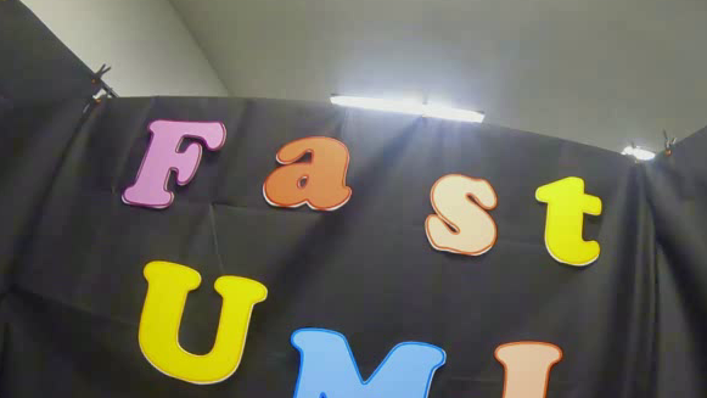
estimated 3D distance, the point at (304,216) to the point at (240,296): 273 millimeters
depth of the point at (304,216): 960 millimeters
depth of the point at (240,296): 864 millimeters
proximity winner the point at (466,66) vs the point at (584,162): the point at (584,162)
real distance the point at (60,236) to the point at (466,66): 2565 millimeters
